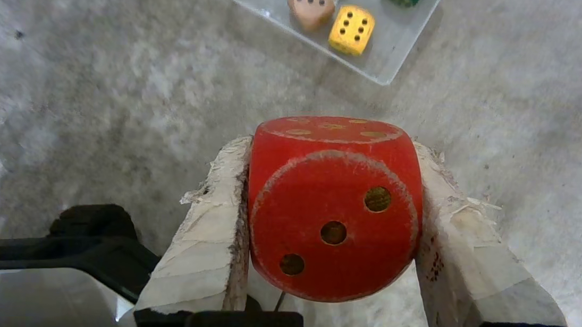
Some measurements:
Q: From where this photo was taken, how far away is the surface at 10,146?
(A) 3in
(B) 11in
(C) 5in
(D) 22in
A: D
Q: Tell me: the surface at 437,78 or the surface at 84,309, which is nearer the camera?
(A) the surface at 437,78
(B) the surface at 84,309
A: B
Q: Camera distance of the surface at 281,54?
(A) 12in
(B) 20in
A: B
Q: Depth of the surface at 10,146 from the viewer?
(A) 22in
(B) 45in
A: A
Q: Based on this photo, what's the distance between the surface at 41,23 and the surface at 281,54?
(A) 6in
(B) 10in
(C) 15in
(D) 4in
A: C
Q: is the surface at 167,171 closer than 9in to the camera
(A) Yes
(B) No
A: B
Q: Find the distance between the surface at 437,78 and the surface at 10,146.
(A) 77in
(B) 27in
(C) 46in
(D) 16in
A: B
